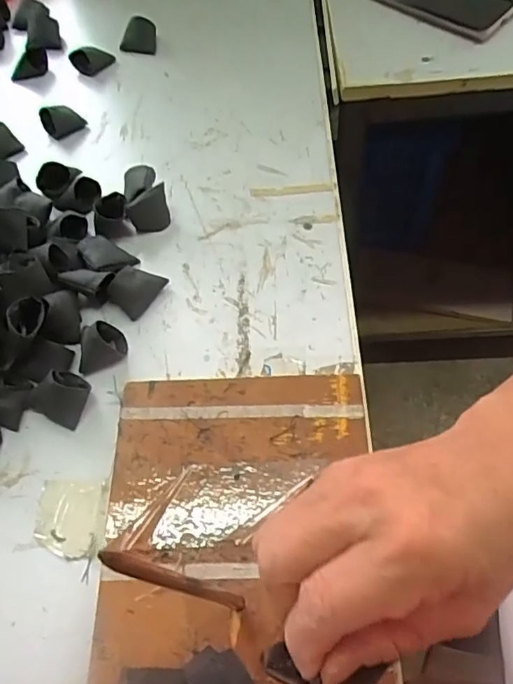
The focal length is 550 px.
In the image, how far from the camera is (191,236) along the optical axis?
502 millimetres

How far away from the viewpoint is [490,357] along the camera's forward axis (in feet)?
4.048

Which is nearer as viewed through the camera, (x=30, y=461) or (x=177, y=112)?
(x=30, y=461)

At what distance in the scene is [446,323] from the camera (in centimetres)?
109.6

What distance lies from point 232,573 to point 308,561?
7.14 inches

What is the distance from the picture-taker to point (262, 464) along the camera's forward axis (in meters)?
0.379

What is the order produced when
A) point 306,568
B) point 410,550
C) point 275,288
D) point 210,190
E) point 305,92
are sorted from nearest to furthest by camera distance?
point 410,550, point 306,568, point 275,288, point 210,190, point 305,92

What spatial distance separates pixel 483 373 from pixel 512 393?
108.9 centimetres

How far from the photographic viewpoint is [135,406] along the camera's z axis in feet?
1.332

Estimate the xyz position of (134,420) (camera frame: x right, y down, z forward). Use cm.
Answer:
(-9.0, 5.8, 40.1)

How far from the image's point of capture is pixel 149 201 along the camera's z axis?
48.7cm

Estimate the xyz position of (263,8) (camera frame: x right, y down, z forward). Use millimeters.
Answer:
(9, -442, 726)

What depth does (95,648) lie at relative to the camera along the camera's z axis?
330mm

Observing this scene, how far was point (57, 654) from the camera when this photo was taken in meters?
0.340

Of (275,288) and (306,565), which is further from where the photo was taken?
(275,288)

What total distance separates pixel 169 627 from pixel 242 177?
15.14 inches

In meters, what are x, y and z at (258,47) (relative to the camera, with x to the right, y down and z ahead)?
(0.002, -0.374, 0.695)

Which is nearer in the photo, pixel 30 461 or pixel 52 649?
pixel 52 649

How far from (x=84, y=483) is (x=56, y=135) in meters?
0.378

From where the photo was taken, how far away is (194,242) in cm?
49.8

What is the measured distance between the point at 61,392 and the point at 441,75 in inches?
19.38

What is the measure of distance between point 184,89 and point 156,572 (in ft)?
1.614

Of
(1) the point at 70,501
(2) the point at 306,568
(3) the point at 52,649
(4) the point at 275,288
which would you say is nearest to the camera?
(2) the point at 306,568
